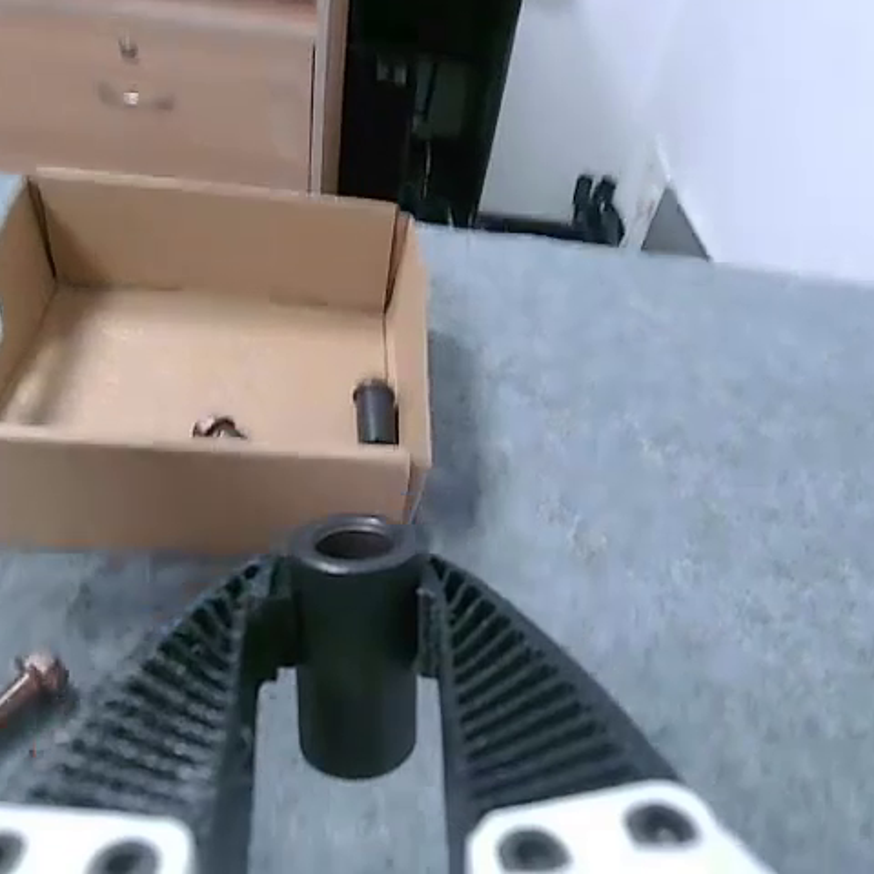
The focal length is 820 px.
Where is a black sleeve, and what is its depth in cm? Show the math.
Pixel: (355, 641)
Opposite edges: (352, 778), (356, 520)
Size in pixels = √((356 - 352)² + (778 - 520)²) = 258 px
Real size ≈ 4.1 cm
Distance from the camera = focal length × real size / size in pixels = 820 × 4.1 / 258 = 13.0 cm
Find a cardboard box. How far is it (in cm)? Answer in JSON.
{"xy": [108, 488], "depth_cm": 30.0}
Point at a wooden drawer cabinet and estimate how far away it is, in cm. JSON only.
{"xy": [126, 82], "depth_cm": 109.8}
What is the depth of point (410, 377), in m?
0.346
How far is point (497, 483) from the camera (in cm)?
35.2
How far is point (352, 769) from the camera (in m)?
0.132
